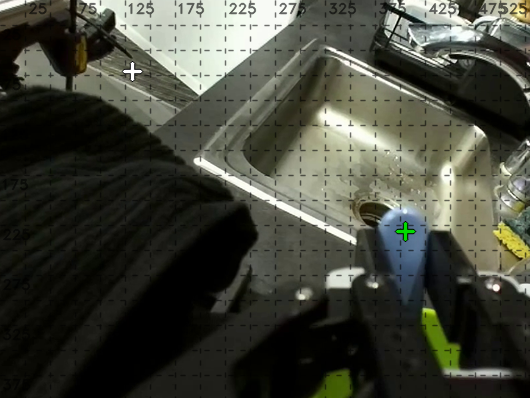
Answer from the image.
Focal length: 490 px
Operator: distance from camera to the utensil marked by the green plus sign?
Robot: The utensil marked by the green plus sign sits about 15.5 centimeters away.
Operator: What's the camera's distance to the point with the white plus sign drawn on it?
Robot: Roughly 226.3 centimeters.
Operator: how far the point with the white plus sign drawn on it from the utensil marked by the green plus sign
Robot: Looks like 227.2 centimeters.
